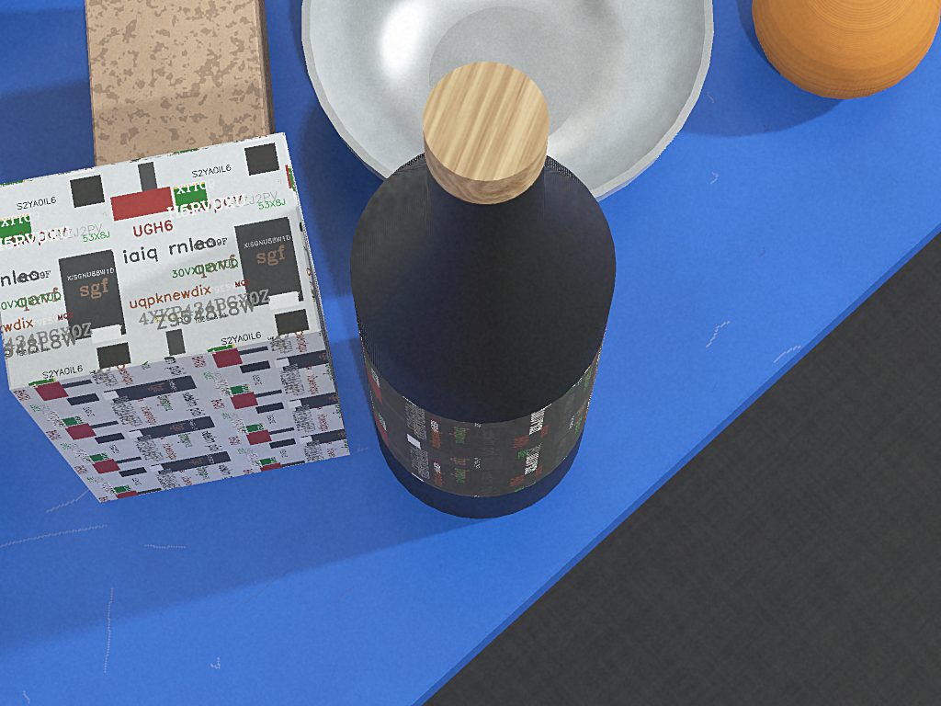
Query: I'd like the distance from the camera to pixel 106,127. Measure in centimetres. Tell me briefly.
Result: Its depth is about 78.3 cm.
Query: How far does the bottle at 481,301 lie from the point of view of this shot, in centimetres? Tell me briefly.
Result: That's 60.7 cm.
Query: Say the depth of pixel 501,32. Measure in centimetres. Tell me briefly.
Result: Somewhere near 86.3 cm.
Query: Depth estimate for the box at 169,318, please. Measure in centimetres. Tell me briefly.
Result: About 66.3 cm.
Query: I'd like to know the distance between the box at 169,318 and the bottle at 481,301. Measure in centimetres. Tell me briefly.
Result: It's about 10.6 cm.
